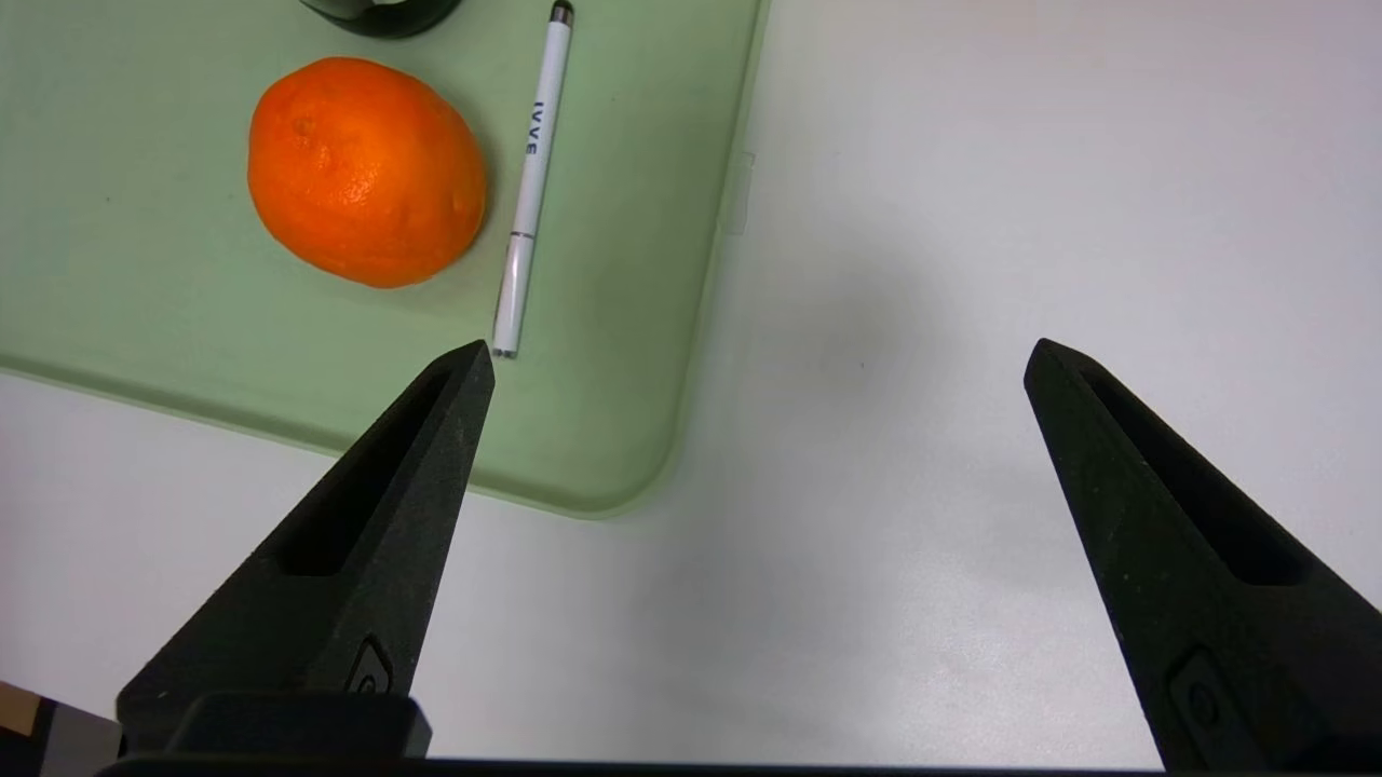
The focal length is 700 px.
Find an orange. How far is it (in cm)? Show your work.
Pixel: (367, 163)
Endpoints: (330, 271), (401, 73)
Size in the image = √((401 − 330)² + (271 − 73)²) = 210 px
Physical size ≈ 6.8 cm
Distance = focal length × physical size / size in the image = 700 × 6.8 / 210 = 22.7 cm
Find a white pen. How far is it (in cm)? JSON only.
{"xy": [540, 122], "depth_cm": 26.4}
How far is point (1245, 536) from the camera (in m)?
0.078
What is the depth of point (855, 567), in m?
0.243
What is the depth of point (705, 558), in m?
0.254
